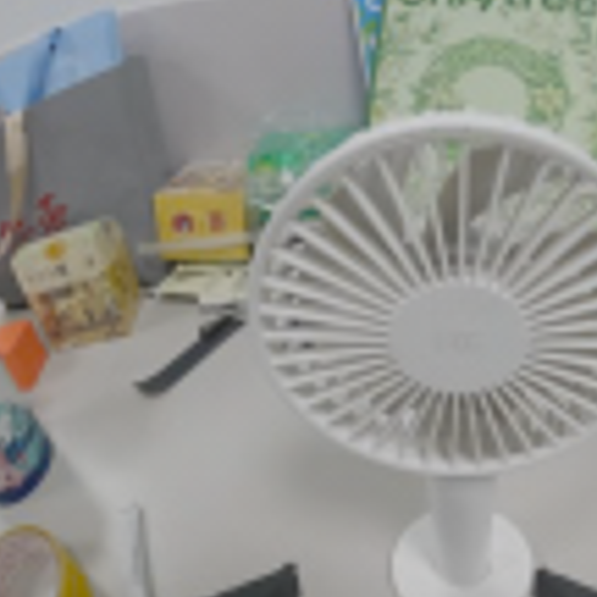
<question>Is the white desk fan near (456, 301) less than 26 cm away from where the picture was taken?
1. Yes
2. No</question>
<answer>1</answer>
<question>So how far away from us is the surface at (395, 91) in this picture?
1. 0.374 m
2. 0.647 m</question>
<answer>1</answer>
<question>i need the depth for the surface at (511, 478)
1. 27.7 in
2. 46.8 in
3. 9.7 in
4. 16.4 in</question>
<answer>3</answer>
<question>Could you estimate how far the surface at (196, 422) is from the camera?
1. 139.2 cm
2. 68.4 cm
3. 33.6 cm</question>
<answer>3</answer>
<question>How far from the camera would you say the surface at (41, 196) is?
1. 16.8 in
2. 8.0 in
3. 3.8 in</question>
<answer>1</answer>
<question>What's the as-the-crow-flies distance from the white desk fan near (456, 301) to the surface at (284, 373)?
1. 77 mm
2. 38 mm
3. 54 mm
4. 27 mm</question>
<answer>3</answer>
